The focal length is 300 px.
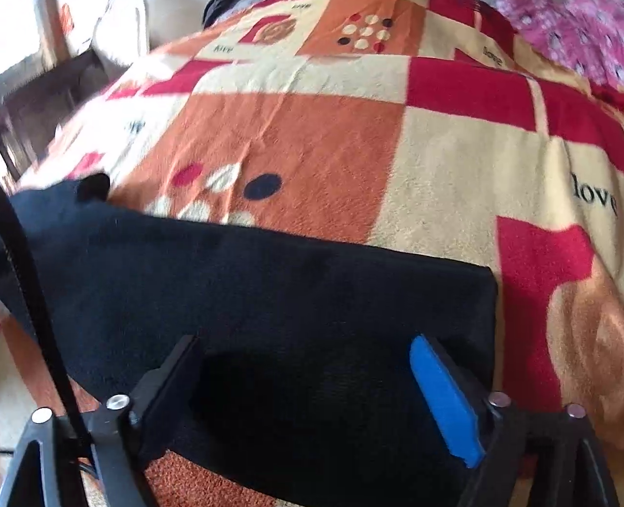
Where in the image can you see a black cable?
(24, 265)

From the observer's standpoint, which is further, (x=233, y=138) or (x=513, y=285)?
(x=233, y=138)

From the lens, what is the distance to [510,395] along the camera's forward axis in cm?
9.8

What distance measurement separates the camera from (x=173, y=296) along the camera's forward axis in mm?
138

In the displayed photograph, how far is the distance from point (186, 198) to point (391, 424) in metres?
0.21

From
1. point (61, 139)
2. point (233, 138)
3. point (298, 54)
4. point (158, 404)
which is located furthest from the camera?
point (298, 54)

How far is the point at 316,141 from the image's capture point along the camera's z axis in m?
0.24

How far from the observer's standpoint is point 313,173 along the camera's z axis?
8.57 inches

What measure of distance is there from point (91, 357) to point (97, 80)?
2033mm

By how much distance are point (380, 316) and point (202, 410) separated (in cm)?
8.3

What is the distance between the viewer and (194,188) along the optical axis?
0.23 meters

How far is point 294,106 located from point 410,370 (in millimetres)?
246

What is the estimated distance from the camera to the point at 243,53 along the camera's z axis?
56.6 cm

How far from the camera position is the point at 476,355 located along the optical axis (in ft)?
0.33

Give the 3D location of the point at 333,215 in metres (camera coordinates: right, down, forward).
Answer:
(0.014, -0.024, 0.189)

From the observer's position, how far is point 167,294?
0.14 metres

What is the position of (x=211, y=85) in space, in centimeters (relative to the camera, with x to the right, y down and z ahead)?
(-12.0, -20.5, 30.5)

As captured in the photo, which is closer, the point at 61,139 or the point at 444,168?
the point at 444,168
